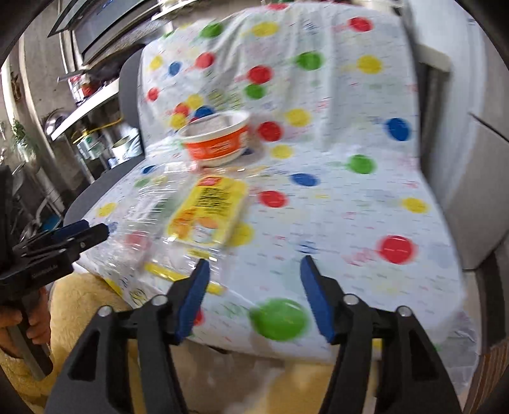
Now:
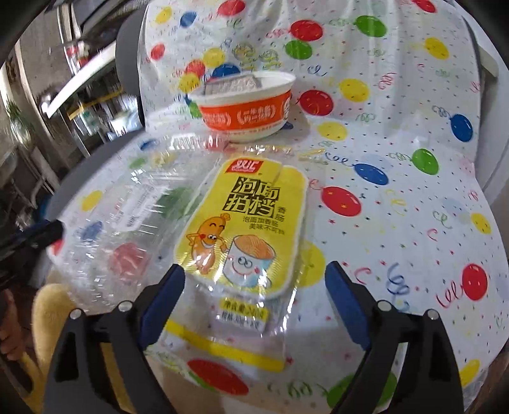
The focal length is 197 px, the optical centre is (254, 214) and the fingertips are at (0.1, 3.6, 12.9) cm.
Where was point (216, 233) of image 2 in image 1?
[188, 217]
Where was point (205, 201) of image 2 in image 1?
[184, 203]
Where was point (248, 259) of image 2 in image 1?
[204, 228]
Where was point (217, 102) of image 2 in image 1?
[195, 140]
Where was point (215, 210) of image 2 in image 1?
[189, 206]
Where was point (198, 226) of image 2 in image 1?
[179, 215]
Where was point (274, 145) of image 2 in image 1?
[234, 166]
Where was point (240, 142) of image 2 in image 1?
[212, 166]
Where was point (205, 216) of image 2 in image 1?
[183, 210]
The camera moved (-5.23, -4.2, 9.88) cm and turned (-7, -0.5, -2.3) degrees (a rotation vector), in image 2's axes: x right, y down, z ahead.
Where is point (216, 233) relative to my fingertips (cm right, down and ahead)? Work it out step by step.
Match in image 1: (188, 217)
Lens distortion: small
With the camera's turn undone = (188, 217) rotated by (7, 0.5, 2.3) degrees = (190, 190)
Parallax in y = 190 - 233 = -43 px
Pixels from centre = 190 - 214 = -24 px
Depth = (focal length × move down - pixels from centre × move ahead) / parallax = (197 × (-4.2) - (-24) × 9.88) / (-43) = (-827.4 - (-237.12)) / (-43) = -590.28 / (-43) = 13.7 cm
Right of the camera = (x - centre x) × depth / focal length = (216 - 254) × 13.7 / 197 = -2.6 cm
Down from the camera = (y - centre y) × depth / focal length = (233 - 214) × 13.7 / 197 = 1.3 cm
Offset = (right, down, depth) - fingertips = (-2.6, 1.3, 13.7) - (0.1, 3.6, 12.9) = (-2.7, -2.3, 0.8) cm
If I closed now, would that point be between the fingertips? no
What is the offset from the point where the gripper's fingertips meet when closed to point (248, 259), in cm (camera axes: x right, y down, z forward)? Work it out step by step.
Match in image 1: (204, 228)
Lens distortion: small
With the camera's turn undone = (204, 228) rotated by (7, 0.5, 2.3) degrees = (206, 202)
Parallax in y = 202 - 259 = -57 px
Pixels from centre = 202 - 214 = -12 px
Depth = (focal length × move down - pixels from centre × move ahead) / parallax = (197 × (-4.2) - (-12) × 9.88) / (-57) = (-827.4 - (-118.56)) / (-57) = -708.84 / (-57) = 12.4 cm
Right of the camera = (x - centre x) × depth / focal length = (248 - 254) × 12.4 / 197 = -0.4 cm
Down from the camera = (y - centre y) × depth / focal length = (259 - 214) × 12.4 / 197 = 2.8 cm
Offset = (right, down, depth) - fingertips = (-0.4, 2.8, 12.4) - (0.1, 3.6, 12.9) = (-0.5, -0.8, -0.5) cm
If I closed now, would that point be between the fingertips? yes
